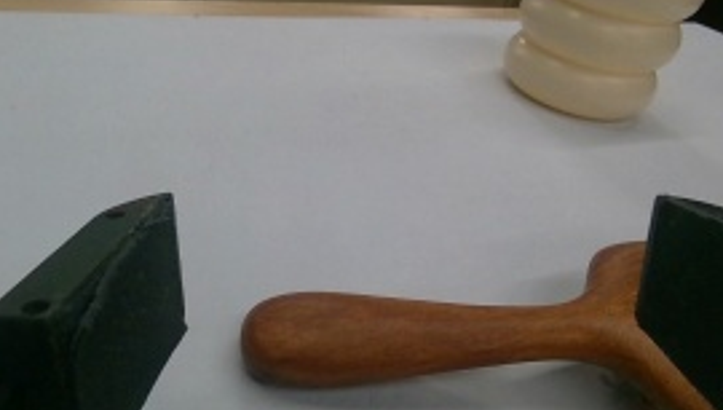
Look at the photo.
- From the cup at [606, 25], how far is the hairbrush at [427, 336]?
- 10.6 inches
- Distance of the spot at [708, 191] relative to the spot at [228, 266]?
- 11.0 inches
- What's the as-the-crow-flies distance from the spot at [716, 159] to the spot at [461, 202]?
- 8.1 inches
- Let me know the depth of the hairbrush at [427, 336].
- 6.7 inches
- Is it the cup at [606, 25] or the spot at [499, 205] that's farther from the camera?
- The cup at [606, 25]
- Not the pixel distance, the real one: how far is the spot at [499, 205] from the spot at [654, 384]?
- 4.9 inches
